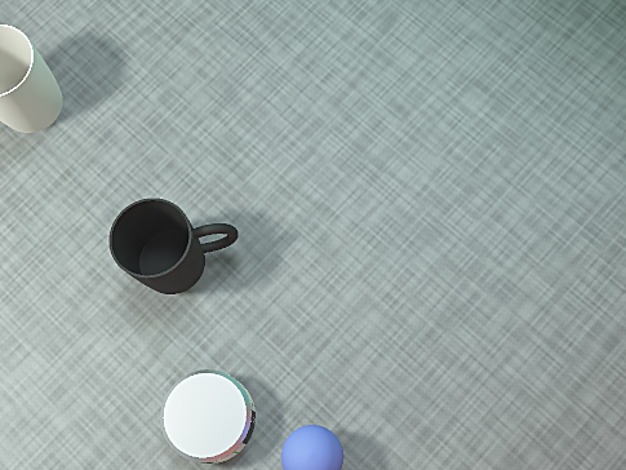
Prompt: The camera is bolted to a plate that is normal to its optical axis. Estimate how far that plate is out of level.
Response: approx. 18 degrees

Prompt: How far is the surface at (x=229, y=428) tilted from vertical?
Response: approx. 90 degrees

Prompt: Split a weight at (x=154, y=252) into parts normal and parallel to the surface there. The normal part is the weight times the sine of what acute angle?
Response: approx. 90 degrees

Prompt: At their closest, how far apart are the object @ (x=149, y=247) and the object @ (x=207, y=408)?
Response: approx. 0.084 meters

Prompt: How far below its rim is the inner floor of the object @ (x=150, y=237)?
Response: approx. 0.077 meters

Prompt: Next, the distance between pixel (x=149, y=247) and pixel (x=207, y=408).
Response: approx. 0.182 meters

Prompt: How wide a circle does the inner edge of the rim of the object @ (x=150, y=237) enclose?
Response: approx. 0.072 meters

